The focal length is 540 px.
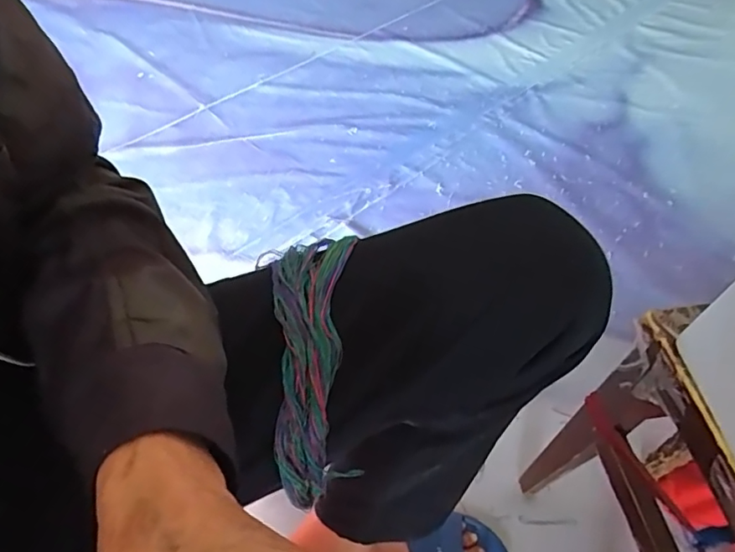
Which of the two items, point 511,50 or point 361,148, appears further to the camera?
point 511,50

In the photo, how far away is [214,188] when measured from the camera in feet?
3.547

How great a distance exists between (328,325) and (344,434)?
7.4 centimetres

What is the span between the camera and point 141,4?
1.486 metres

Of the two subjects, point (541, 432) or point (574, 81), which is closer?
point (541, 432)

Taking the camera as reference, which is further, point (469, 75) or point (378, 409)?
point (469, 75)

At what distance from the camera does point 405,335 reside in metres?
0.325

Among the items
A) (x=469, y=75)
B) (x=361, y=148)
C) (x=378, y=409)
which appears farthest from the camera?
(x=469, y=75)

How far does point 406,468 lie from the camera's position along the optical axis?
444 millimetres

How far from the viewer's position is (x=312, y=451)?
33.8 cm

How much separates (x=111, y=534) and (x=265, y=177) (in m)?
0.967

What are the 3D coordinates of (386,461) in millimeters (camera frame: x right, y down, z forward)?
(15, 147, 426)

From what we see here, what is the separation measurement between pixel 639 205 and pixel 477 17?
0.752 meters

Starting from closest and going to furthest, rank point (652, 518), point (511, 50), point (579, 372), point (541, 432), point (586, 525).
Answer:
1. point (652, 518)
2. point (586, 525)
3. point (541, 432)
4. point (579, 372)
5. point (511, 50)

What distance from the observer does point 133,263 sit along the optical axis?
0.285 m

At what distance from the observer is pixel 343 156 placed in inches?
45.81

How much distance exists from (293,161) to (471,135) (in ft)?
1.400

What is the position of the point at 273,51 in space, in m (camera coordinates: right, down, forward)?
(-0.241, -0.576, 1.380)

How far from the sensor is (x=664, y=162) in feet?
4.368

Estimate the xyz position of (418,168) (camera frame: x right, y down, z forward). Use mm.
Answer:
(112, -235, 1172)

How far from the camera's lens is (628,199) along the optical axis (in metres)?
1.137

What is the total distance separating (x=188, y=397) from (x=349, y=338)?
12.2cm

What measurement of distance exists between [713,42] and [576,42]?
51.2cm
